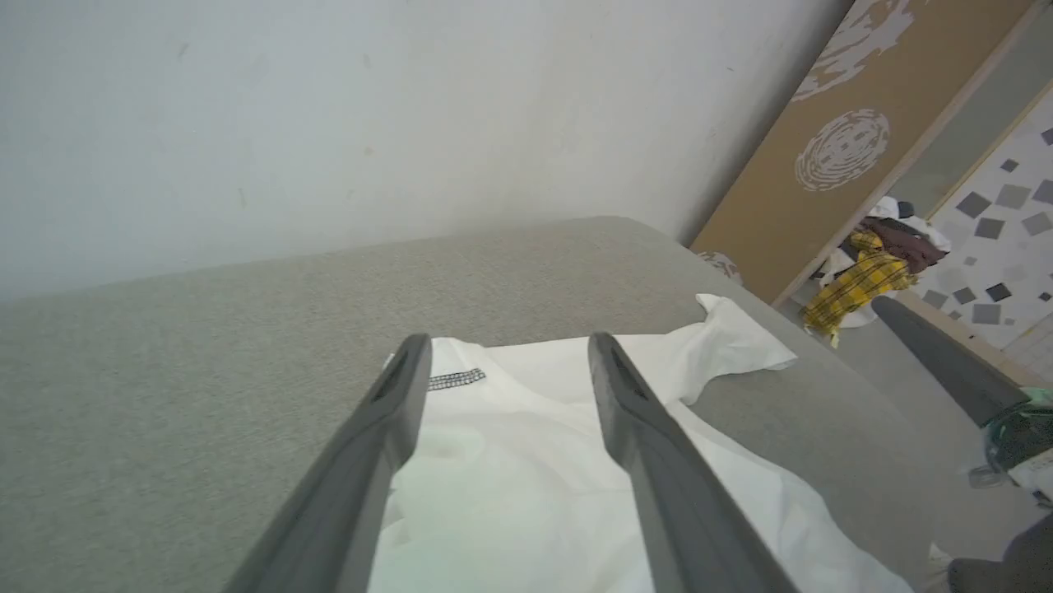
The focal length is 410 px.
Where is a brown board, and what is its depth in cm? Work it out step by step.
Location: (823, 165)
Edge pixels: (806, 77), (903, 159)
Size in the image = sqrt((903 - 806)^2 + (159 - 77)^2) = 127 px
Physical size ≈ 21.9 cm
Distance = focal length * physical size / size in the image = 410 * 21.9 / 127 = 70.7 cm
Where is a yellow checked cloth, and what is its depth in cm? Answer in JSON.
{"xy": [855, 284], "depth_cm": 102.3}
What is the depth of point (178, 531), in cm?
15.9
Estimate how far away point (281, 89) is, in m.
0.35
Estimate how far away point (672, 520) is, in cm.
6.1
